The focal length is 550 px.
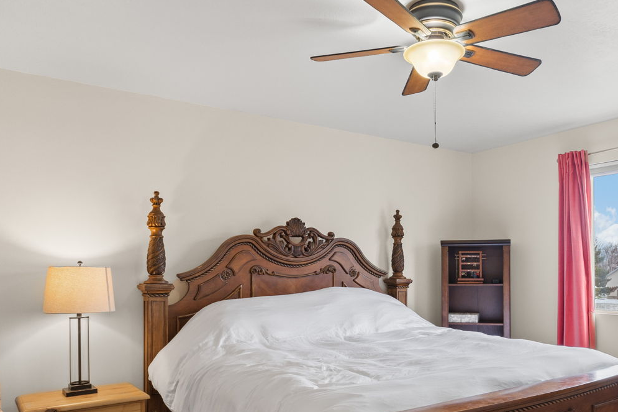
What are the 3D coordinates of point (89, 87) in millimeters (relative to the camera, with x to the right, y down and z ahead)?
(-1359, -727, 3910)

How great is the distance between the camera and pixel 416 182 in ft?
17.1

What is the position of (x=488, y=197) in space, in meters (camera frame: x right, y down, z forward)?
(1.82, -0.08, 5.30)

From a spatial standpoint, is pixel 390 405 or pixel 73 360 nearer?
pixel 390 405

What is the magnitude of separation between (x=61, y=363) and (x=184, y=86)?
1915 mm

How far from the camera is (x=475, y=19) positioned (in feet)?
7.88

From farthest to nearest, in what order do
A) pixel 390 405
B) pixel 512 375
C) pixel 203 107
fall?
pixel 203 107 > pixel 512 375 > pixel 390 405

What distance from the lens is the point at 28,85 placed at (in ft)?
12.3

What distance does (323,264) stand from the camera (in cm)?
453

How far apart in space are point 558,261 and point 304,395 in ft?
10.4

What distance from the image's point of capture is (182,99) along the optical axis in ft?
13.6

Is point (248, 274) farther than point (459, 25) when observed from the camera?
Yes

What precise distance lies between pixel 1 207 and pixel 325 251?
2.18 m

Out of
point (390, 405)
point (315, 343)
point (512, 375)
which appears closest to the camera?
point (390, 405)

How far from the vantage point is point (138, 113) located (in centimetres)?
404

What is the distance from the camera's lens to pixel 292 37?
3.00m

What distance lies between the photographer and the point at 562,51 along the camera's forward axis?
9.67 ft

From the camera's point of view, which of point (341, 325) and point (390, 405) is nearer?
point (390, 405)

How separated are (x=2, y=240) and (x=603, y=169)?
14.0 ft

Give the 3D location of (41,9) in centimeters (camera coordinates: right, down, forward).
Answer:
(-119, -88, 288)

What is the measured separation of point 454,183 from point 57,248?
3.54 metres

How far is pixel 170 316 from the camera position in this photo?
3.85 meters

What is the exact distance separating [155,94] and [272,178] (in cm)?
101
